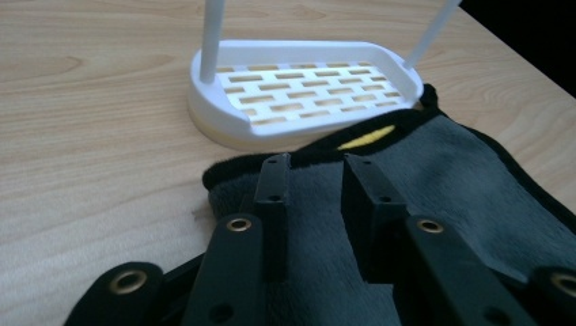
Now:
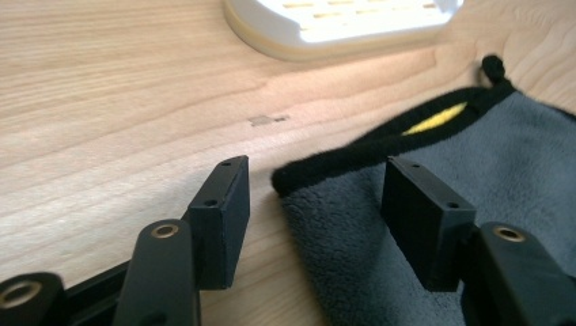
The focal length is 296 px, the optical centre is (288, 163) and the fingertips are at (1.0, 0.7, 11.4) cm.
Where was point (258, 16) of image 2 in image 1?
[212, 115]
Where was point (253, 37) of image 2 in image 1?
[209, 131]
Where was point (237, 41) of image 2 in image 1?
[195, 132]
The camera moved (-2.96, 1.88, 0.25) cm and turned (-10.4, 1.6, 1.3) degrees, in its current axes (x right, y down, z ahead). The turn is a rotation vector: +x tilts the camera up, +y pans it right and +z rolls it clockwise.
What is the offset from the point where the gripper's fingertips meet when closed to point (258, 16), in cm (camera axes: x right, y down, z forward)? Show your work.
In image 1: (212, 115)
Lens distortion: small
Without the rotation = (212, 115) rotated by (10.4, -1.6, -1.3) degrees = (197, 59)
Disparity in x = 197 − 258 = -61 px
Pixels from centre = 197 − 288 = -91 px
Depth = (focal length × move right − pixels from centre × move ahead) / disparity = (296 × (-2.96) − (-91) × 0.25) / (-61) = (-876.16 − (-22.75)) / (-61) = -853.41 / (-61) = 14.0 cm
Right of the camera = (x − centre x) × depth / focal length = (258 − 288) × 14.0 / 296 = -1.4 cm
Down from the camera = (y − centre y) × depth / focal length = (16 − 163) × 14.0 / 296 = -7.0 cm
From the fingertips = (right, down, depth) − fingertips = (-1.4, -7.0, 14.0) − (1.0, 0.7, 11.4) = (-2.4, -7.7, 2.6) cm
Is that point where the fingertips would close? no
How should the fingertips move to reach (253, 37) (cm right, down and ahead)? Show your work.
In image 1: (209, 131)
Lens distortion: small
Without the rotation = (209, 131) rotated by (10.4, -1.6, -1.3) degrees = (196, 76)
Disparity in x = 196 − 253 = -57 px
Pixels from centre = 196 − 288 = -92 px
Depth = (focal length × move right − pixels from centre × move ahead) / disparity = (296 × (-2.96) − (-92) × 0.25) / (-57) = (-876.16 − (-23)) / (-57) = -853.16 / (-57) = 15.0 cm
Right of the camera = (x − centre x) × depth / focal length = (253 − 288) × 15.0 / 296 = -1.8 cm
Down from the camera = (y − centre y) × depth / focal length = (37 − 163) × 15.0 / 296 = -6.4 cm
From the fingertips = (right, down, depth) − fingertips = (-1.8, -6.4, 15.0) − (1.0, 0.7, 11.4) = (-2.8, -7.1, 3.6) cm
Is that point where the fingertips would close? no
